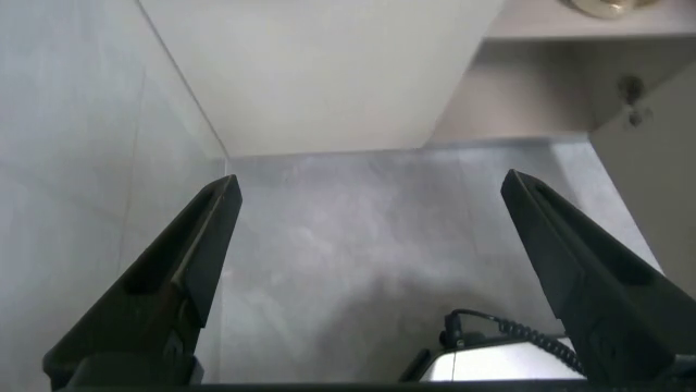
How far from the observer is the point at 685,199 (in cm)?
59.1

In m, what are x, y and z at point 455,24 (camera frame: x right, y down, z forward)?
(0.125, -0.208, 0.418)

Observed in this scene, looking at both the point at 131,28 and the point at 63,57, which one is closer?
the point at 63,57

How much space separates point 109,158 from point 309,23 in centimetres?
25.2

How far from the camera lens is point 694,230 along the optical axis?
1.931 feet

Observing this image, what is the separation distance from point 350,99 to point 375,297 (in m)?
0.413

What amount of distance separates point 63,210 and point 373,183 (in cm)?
61.4

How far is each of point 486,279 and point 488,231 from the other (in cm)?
10.8

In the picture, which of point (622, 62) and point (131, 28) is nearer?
point (131, 28)

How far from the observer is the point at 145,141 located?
0.415 metres

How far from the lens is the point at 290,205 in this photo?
0.787m

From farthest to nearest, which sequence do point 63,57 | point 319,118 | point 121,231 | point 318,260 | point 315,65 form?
point 318,260
point 319,118
point 315,65
point 121,231
point 63,57

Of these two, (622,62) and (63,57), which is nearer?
(63,57)

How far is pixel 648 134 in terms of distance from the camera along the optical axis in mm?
629

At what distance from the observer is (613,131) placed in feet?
2.267

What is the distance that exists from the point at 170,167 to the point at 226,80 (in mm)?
146

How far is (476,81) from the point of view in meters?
0.773

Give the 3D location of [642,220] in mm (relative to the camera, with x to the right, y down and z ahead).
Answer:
(563, 41, 671)

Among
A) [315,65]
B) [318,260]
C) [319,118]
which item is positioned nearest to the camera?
[315,65]

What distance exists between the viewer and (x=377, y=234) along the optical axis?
30.72 inches

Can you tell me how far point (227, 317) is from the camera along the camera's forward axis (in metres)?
0.708

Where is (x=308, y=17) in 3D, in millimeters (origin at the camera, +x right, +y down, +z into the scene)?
(-45, -198, 383)

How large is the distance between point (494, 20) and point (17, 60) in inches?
17.98
